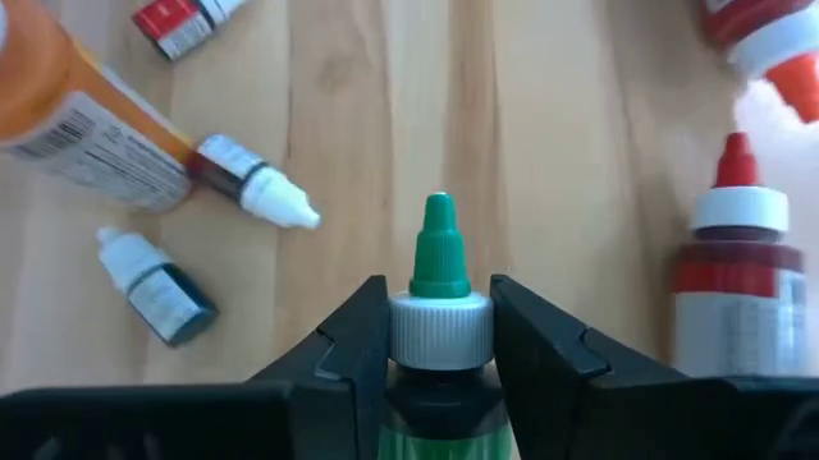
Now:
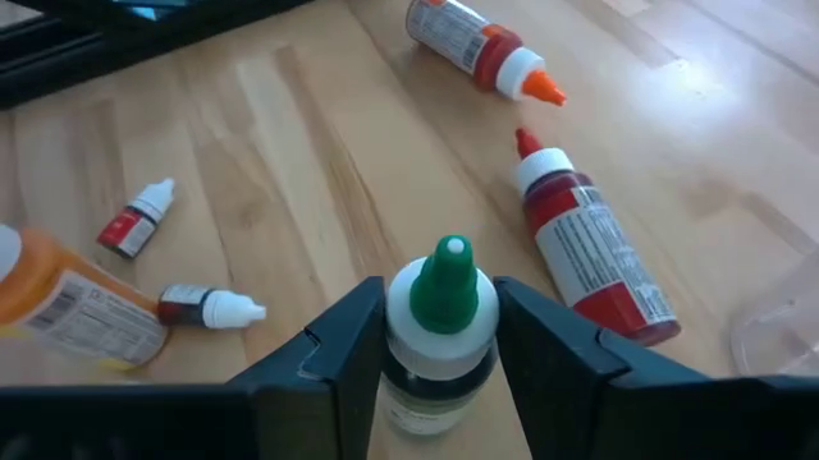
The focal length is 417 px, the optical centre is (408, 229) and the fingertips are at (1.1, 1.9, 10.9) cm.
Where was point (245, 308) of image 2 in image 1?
[295, 209]
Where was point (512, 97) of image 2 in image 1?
[745, 77]
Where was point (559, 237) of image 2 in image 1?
[727, 324]
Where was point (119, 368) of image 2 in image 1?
[126, 207]
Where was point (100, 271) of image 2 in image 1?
[126, 95]
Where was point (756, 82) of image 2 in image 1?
out of view
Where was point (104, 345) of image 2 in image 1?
[111, 190]
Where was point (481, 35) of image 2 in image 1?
out of view
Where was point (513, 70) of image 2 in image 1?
[773, 43]
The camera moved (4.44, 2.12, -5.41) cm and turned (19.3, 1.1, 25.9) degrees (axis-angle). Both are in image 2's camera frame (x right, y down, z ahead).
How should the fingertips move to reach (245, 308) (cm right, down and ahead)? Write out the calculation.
Match in image 1: (295, 209)
Lens distortion: small
Corrected for the turn = (295, 209) rotated by (-19.3, -1.1, -25.9) degrees = (315, 407)
Shift in y = 407 - 308 = 99 px
Pixels from centre = 407 - 229 = 178 px
Depth = (focal length × move down - pixels from centre × move ahead) / shift = (417 × 2.12 - 178 × (-5.41)) / 99 = (884.04 - (-962.98)) / 99 = 1847.02 / 99 = 18.7 cm
Right of the camera = (x - centre x) × depth / focal length = (245 - 408) × 18.7 / 417 = -7.3 cm
Down from the camera = (y - centre y) × depth / focal length = (308 - 229) × 18.7 / 417 = 3.5 cm
Offset = (right, down, depth) - fingertips = (-7.3, 3.5, 18.7) - (1.1, 1.9, 10.9) = (-8.4, 1.6, 7.8) cm
Between the fingers? no
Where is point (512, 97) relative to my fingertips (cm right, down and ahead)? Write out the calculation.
Match in image 1: (745, 77)
Lens distortion: small
Corrected for the turn = (745, 77) rotated by (-19.3, -1.1, -25.9) degrees = (638, 108)
Shift in x = 638 - 512 = 126 px
Pixels from centre = 638 - 408 = 230 px
Depth = (focal length × move right - pixels from centre × move ahead) / shift = (417 × 4.44 - 230 × (-5.41)) / 126 = (1851.48 - (-1244.3)) / 126 = 3095.78 / 126 = 24.6 cm
Right of the camera = (x - centre x) × depth / focal length = (512 - 408) × 24.6 / 417 = 6.1 cm
Down from the camera = (y - centre y) × depth / focal length = (97 - 229) × 24.6 / 417 = -7.8 cm
Offset = (right, down, depth) - fingertips = (6.1, -7.8, 24.6) - (1.1, 1.9, 10.9) = (5.0, -9.7, 13.7) cm
Between the fingers? no
